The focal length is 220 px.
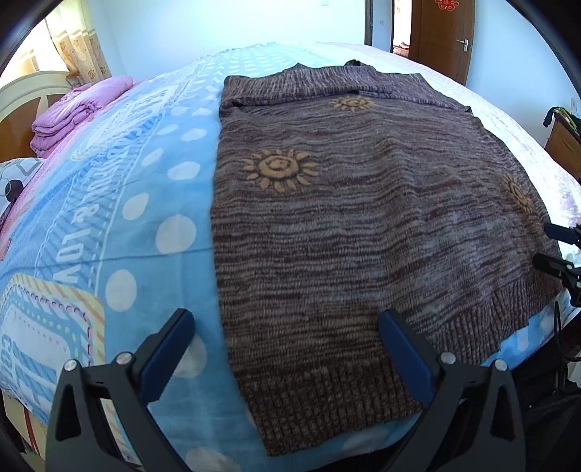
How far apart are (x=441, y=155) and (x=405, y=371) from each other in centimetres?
18.9

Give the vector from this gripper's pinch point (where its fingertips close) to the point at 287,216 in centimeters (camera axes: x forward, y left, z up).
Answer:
(0.3, -0.3, 5.4)

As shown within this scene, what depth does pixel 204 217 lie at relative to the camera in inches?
5.51

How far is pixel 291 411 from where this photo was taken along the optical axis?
86mm

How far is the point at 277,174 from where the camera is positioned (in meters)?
0.151

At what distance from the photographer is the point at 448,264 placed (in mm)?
109

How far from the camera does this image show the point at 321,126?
0.627ft

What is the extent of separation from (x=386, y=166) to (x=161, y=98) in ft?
1.617

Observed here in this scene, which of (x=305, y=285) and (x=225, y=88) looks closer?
(x=305, y=285)

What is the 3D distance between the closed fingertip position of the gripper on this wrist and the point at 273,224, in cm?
4.9

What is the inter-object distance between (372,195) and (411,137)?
0.335 feet

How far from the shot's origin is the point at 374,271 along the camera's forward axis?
0.114m

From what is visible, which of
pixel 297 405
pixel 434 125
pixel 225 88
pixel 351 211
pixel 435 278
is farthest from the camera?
pixel 225 88

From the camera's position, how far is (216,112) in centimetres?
24.5

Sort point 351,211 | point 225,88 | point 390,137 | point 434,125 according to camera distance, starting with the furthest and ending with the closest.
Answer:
1. point 225,88
2. point 434,125
3. point 390,137
4. point 351,211

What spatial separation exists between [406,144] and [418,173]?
0.042 metres

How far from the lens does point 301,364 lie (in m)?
0.096

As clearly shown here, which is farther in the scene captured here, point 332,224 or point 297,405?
point 332,224

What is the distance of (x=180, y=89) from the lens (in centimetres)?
37.1

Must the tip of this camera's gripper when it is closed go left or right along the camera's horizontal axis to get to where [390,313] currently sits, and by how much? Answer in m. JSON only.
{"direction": "right", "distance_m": 0.052}

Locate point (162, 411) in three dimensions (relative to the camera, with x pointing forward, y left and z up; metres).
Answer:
(0.083, 0.067, -0.090)

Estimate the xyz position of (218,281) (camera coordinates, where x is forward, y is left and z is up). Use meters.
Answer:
(0.116, 0.035, -0.019)

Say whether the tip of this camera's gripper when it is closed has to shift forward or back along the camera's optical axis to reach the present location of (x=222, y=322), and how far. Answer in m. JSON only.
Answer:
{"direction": "back", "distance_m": 0.024}

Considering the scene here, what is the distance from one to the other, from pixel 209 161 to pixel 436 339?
21.2 cm

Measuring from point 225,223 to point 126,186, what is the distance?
0.426 ft

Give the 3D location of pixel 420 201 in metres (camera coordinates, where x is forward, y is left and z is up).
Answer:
(0.128, -0.093, 0.031)

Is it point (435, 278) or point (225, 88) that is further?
point (225, 88)
